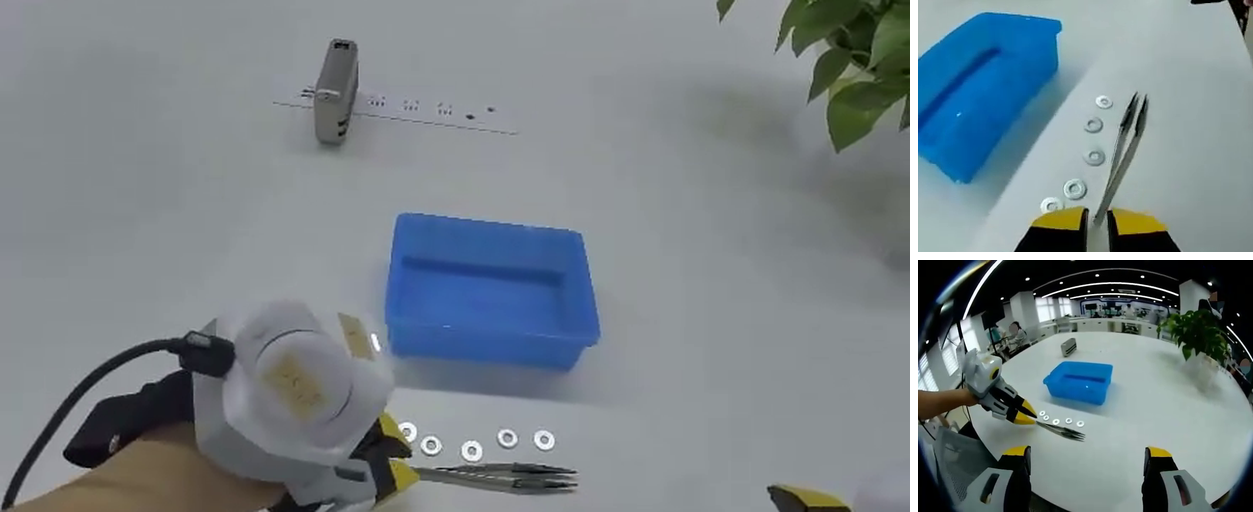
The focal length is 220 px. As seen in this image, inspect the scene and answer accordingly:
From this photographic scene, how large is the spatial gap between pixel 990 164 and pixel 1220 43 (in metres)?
0.344

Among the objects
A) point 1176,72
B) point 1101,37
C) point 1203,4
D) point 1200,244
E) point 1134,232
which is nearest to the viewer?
point 1134,232

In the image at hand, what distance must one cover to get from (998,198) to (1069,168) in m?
0.059

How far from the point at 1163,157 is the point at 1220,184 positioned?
5.4cm

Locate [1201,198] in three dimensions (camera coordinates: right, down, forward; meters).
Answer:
(0.085, 0.057, 0.142)

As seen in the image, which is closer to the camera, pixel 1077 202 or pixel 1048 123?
pixel 1077 202

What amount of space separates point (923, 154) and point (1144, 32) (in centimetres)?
29.8

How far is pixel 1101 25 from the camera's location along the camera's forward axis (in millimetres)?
297

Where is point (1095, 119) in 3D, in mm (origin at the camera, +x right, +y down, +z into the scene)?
(9, -5, 189)

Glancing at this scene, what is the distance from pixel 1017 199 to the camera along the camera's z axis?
0.479 feet

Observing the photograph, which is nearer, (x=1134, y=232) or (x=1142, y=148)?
(x=1134, y=232)

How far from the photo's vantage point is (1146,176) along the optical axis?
156mm

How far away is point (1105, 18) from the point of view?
1.026 ft

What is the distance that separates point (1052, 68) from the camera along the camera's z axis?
219mm

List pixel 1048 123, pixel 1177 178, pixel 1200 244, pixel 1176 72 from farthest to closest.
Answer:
pixel 1176 72 → pixel 1048 123 → pixel 1177 178 → pixel 1200 244

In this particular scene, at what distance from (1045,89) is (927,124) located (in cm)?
13.2

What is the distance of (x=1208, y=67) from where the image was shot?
0.236 meters

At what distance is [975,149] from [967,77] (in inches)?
4.75

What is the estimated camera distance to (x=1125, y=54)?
0.819ft

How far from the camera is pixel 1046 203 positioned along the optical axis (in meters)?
0.145

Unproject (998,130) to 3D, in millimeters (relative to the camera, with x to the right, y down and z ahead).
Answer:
(-71, 5, 169)

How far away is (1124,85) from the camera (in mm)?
216

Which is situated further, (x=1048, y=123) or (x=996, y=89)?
(x=1048, y=123)
